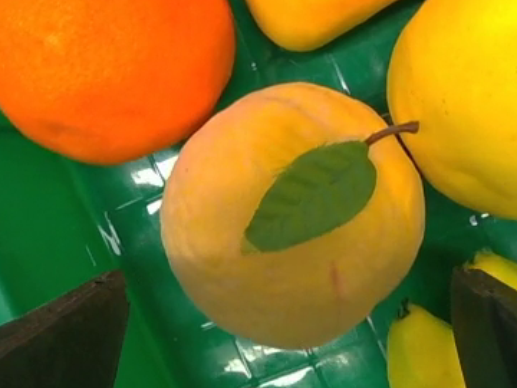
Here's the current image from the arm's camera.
finger-to-centre-frame peach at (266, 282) gap = 0.014 m
